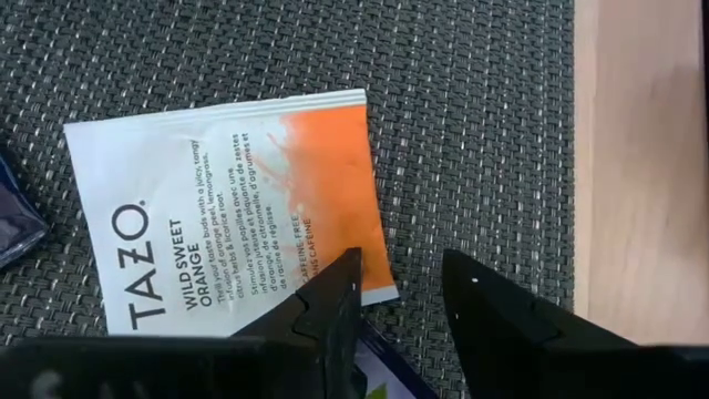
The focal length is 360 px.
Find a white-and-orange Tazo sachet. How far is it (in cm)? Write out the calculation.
Position in the image: (233, 211)
Edge pixels: (91, 239), (376, 192)
Span in pixels = sqrt((376 - 91)^2 + (239 - 192)^2) = 289 px
Real span: about 8.5 cm
Distance from the camera = focal length * real span / span in pixels = 360 * 8.5 / 289 = 10.6 cm
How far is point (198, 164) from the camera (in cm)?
10.9
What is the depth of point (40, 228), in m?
0.100
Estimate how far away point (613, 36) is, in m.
0.140
